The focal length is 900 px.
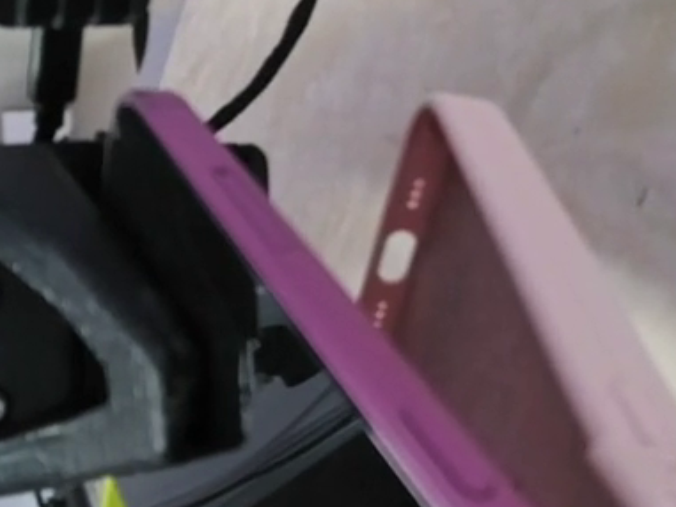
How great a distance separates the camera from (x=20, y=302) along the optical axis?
0.154 m

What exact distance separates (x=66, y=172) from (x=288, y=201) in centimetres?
27.7

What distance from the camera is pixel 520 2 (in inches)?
11.55

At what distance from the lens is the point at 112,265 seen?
12.4 cm

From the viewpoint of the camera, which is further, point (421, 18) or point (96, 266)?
point (421, 18)

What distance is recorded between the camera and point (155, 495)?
0.410 feet

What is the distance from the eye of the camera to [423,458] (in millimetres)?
73

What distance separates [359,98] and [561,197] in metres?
0.151

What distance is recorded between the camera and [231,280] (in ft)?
0.325

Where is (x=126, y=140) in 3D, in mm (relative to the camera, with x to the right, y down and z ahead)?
(-30, -16, 126)

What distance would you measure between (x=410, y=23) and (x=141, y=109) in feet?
0.837

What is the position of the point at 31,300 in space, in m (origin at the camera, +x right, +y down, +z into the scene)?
(-0.054, 0.008, 0.154)

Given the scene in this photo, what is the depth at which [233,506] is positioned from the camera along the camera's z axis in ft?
0.336

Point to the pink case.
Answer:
(597, 397)

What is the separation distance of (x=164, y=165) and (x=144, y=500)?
1.98 inches

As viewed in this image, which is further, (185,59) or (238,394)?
(185,59)

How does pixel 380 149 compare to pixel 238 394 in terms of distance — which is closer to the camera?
pixel 238 394

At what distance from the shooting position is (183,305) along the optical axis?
0.113 metres
